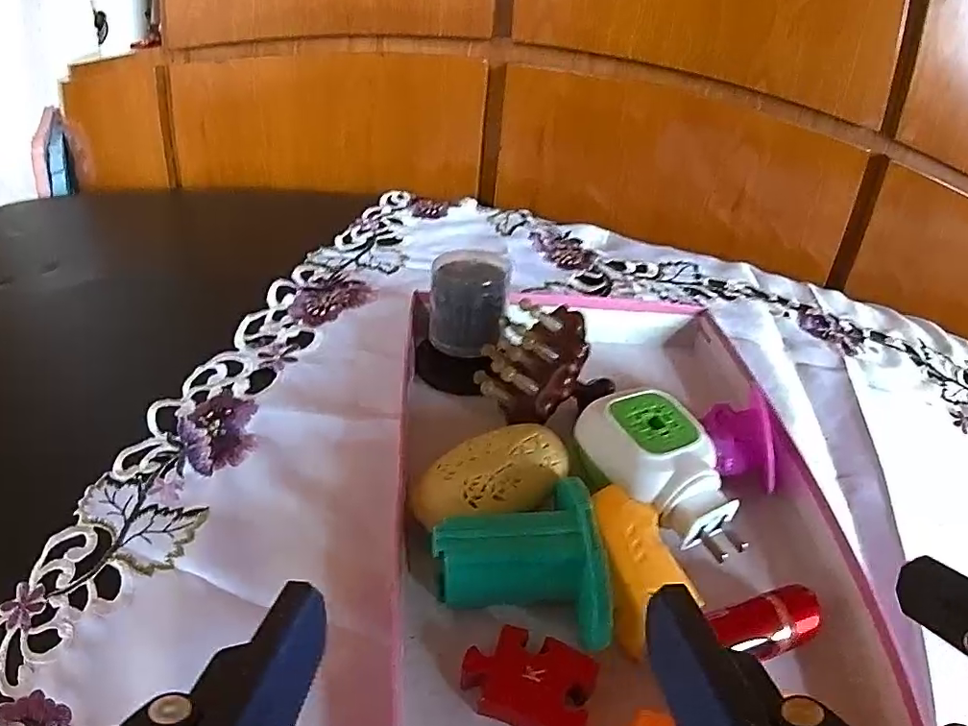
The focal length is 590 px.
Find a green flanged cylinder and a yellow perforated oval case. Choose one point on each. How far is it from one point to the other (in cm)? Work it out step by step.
Green flanged cylinder: at (526, 561), depth ≈ 20.4 cm
Yellow perforated oval case: at (493, 474), depth ≈ 23.8 cm
Gap in the image plane ≈ 3.0 cm
Depth gap = 23.8 − 20.4 = 3.4 cm
Straight-line distance = √(gap in the image plane² + depth gap²) = √(3.0² + 3.4²) = 4.5 cm
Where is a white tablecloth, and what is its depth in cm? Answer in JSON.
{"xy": [316, 514], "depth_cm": 25.5}
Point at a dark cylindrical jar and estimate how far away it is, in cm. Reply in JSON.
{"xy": [470, 311], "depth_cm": 29.6}
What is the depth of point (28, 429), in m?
0.281
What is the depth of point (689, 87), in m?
0.452
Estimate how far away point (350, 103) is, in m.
0.519
